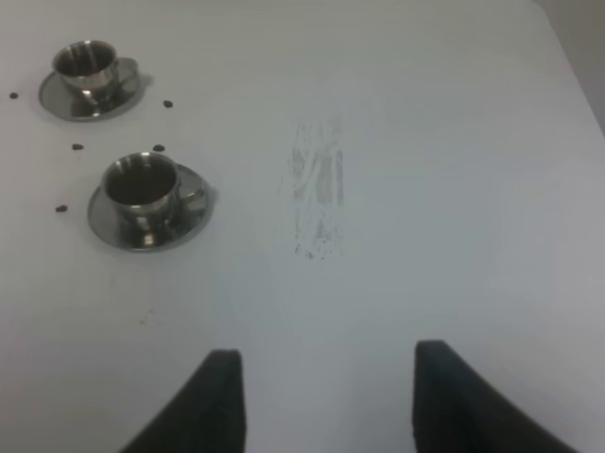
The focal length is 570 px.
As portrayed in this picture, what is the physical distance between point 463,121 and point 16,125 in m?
0.401

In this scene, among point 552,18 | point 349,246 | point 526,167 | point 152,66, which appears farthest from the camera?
point 552,18

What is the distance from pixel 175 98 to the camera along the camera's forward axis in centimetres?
54.3

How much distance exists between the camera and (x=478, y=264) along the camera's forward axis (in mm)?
436

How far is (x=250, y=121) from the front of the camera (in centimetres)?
52.7

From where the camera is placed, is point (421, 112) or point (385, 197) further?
point (421, 112)

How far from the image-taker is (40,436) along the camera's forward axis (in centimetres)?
33.6

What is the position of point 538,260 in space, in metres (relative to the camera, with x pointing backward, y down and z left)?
(-0.441, 0.025, -0.178)

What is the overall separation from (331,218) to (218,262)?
97 millimetres

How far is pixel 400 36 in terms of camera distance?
0.623 m

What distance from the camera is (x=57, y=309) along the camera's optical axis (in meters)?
0.393

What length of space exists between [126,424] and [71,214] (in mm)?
179

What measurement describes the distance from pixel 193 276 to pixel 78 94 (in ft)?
0.723

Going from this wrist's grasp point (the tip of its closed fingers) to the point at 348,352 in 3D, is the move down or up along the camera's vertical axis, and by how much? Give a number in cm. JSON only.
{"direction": "down", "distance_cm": 5.4}

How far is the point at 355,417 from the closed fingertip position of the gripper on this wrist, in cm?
25.4

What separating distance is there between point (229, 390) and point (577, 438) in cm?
32.9

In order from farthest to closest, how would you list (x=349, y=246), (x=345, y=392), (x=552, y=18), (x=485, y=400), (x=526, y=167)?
1. (x=552, y=18)
2. (x=526, y=167)
3. (x=349, y=246)
4. (x=345, y=392)
5. (x=485, y=400)

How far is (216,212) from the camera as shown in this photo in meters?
0.456

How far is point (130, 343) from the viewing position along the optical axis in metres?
0.379

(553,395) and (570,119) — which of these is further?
(570,119)

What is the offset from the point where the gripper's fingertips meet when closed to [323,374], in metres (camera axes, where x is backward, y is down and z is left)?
(-0.254, 0.065, -0.010)

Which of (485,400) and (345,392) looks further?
(345,392)

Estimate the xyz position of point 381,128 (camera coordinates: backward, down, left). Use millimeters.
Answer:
(-529, -91, -71)

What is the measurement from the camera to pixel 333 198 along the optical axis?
18.56 inches

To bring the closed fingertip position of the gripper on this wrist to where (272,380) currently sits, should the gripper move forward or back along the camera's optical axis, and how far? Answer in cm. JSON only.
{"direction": "forward", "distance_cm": 24.9}

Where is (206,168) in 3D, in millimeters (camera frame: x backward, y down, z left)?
(-487, -50, 83)

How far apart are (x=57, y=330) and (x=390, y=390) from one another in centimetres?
22.1
